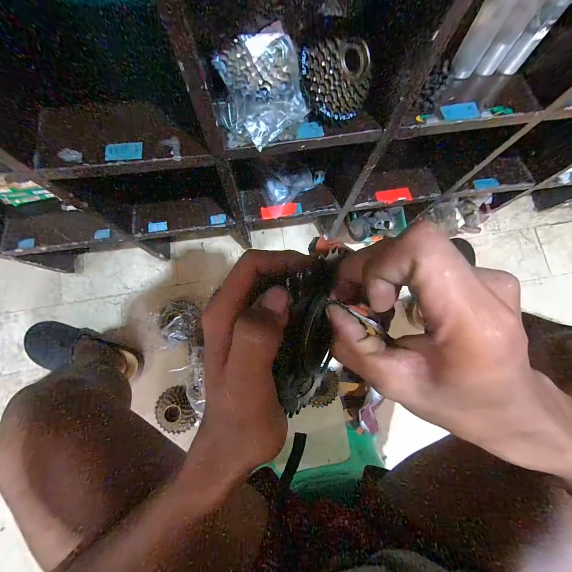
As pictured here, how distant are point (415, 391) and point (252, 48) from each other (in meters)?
0.335

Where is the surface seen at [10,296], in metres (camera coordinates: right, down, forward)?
(-0.717, 0.028, 0.682)

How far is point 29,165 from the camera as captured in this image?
0.998ft

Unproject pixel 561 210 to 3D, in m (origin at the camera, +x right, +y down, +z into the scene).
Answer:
(0.819, -0.225, 0.780)

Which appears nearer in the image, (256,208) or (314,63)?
(314,63)

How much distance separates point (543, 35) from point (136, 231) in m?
0.674

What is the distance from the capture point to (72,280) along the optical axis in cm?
68.4

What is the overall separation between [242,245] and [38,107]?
0.466 m

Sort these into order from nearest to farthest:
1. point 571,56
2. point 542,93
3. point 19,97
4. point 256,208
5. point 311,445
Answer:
point 19,97 → point 571,56 → point 542,93 → point 256,208 → point 311,445

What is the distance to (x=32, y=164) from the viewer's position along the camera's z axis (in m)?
0.307

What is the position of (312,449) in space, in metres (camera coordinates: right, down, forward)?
(0.066, 0.400, 0.643)

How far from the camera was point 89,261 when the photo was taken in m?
0.690

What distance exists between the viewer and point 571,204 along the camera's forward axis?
0.769 meters

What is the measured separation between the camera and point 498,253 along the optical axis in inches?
30.39

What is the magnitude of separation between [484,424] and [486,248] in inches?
32.64

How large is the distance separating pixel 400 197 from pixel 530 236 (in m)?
0.522

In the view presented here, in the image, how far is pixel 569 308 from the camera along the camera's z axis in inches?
31.30

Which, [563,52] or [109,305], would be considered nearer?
[563,52]

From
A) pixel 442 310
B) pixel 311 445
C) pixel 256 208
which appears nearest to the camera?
pixel 442 310

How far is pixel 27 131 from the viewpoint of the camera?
296 mm

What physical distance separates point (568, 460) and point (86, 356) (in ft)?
2.502

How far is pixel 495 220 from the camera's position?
2.520 ft

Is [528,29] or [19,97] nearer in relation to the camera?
[19,97]
